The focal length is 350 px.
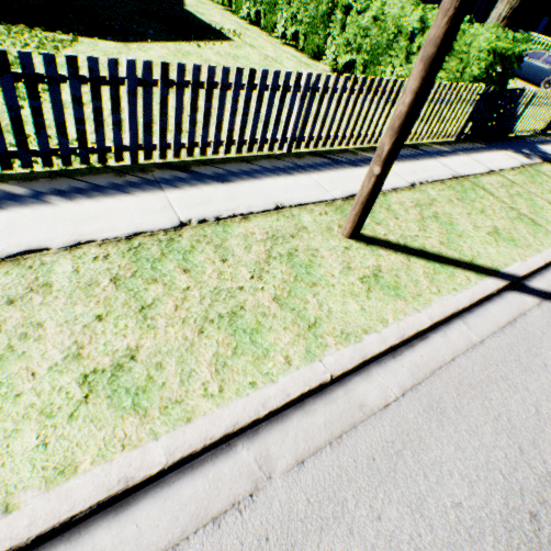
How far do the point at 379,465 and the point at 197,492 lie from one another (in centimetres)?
126

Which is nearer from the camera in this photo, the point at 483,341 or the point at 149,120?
the point at 483,341

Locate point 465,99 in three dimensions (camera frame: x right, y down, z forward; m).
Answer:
(4.32, -4.02, 7.75)

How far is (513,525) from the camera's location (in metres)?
2.53

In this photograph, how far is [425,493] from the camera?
253cm

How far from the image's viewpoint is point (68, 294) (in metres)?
2.83

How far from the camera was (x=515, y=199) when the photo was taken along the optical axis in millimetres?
6348

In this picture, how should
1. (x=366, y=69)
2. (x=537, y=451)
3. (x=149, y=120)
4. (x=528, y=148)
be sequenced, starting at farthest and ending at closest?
(x=366, y=69), (x=528, y=148), (x=149, y=120), (x=537, y=451)

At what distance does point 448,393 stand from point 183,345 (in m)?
2.30

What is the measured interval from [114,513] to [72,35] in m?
9.70

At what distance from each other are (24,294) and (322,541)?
2.70m

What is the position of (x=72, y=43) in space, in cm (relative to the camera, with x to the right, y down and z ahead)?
(-442, -507, 725)

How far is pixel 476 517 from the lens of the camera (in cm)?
250

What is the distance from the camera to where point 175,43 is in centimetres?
916

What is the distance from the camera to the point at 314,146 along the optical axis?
5.99 metres

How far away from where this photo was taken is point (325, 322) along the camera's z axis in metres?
3.25

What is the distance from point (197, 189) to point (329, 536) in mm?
3586

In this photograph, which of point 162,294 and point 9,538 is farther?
point 162,294

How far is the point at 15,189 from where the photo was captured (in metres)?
3.55

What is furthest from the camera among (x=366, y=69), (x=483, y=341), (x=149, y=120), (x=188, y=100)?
(x=366, y=69)

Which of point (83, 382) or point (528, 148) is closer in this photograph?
point (83, 382)

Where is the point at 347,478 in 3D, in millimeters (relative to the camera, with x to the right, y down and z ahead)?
(482, 1354, 2485)

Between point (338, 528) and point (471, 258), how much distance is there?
143 inches
